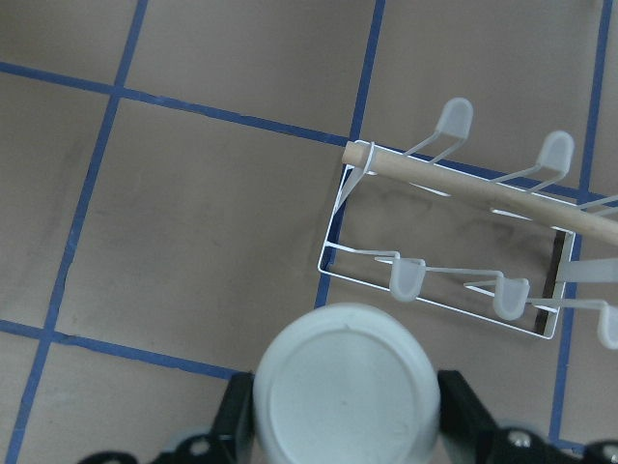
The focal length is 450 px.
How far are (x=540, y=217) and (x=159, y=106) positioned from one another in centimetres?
35.1

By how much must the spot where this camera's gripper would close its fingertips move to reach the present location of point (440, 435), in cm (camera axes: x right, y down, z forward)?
(3.5, 1.6, 0.3)

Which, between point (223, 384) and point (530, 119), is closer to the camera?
point (223, 384)

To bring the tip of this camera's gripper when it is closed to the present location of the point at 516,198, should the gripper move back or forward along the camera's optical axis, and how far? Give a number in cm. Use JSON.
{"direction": "forward", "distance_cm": 9.9}

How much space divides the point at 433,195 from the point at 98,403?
14.40 inches

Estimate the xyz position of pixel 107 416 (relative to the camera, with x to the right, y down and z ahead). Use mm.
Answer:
(-182, 165, 402)

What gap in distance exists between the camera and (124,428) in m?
0.401

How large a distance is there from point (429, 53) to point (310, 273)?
0.254m

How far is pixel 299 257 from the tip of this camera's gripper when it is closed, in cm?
26.9

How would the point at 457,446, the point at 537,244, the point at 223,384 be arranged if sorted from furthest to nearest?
the point at 537,244, the point at 223,384, the point at 457,446

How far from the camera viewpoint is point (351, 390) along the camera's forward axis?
0.458 ft

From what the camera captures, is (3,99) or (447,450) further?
(3,99)

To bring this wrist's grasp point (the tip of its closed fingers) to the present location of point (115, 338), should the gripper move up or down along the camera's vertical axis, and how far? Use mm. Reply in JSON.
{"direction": "down", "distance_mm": 40}

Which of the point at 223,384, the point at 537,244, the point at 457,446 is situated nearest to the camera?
the point at 457,446

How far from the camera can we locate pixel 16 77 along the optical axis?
43.7cm

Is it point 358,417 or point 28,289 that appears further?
point 28,289

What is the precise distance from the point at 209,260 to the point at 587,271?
339mm

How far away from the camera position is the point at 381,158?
0.260 m

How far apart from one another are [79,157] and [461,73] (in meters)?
0.385

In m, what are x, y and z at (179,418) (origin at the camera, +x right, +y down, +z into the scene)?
(-0.119, 0.167, 0.404)

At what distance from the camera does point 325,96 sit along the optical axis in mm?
447

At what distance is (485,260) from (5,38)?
52.0 centimetres

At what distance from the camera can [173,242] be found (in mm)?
423

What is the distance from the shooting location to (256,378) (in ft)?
0.478

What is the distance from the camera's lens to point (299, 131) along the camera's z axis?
0.442 m

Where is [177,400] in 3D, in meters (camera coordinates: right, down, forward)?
(-0.121, 0.152, 0.406)

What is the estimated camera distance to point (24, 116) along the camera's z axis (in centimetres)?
43.2
